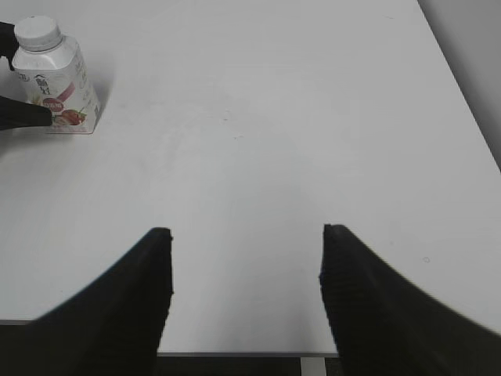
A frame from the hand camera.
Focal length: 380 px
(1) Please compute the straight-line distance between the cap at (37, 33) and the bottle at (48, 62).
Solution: Approx. 1.0 inches
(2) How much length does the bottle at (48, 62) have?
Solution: Approx. 5.1 inches
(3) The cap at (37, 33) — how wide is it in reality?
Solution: Approx. 1.5 inches
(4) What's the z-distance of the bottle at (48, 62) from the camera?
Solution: Approx. 14.5 inches
